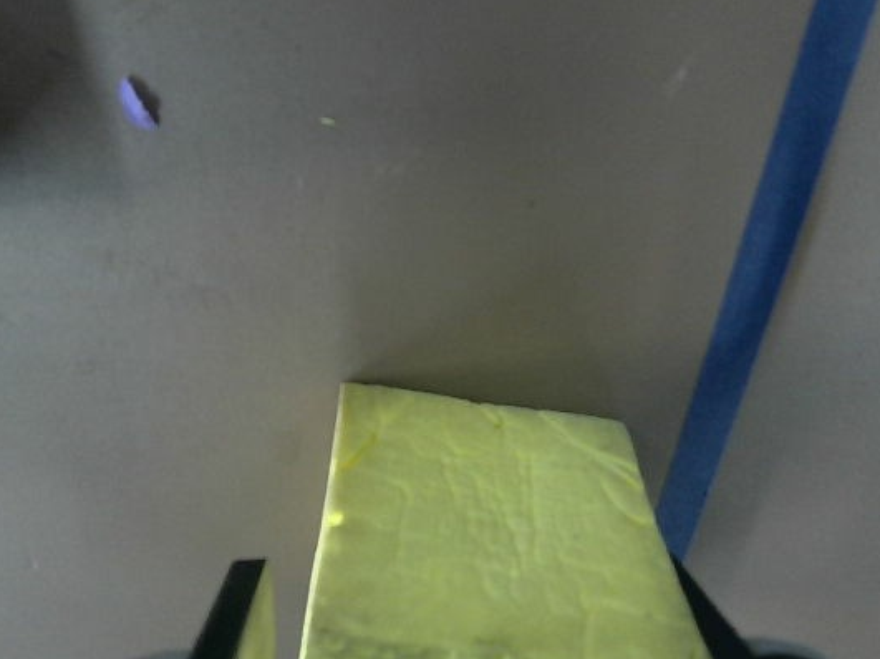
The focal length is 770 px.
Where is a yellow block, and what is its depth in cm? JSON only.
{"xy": [493, 563], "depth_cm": 12.0}
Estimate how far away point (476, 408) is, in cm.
15.8
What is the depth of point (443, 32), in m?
0.128
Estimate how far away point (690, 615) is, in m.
0.124
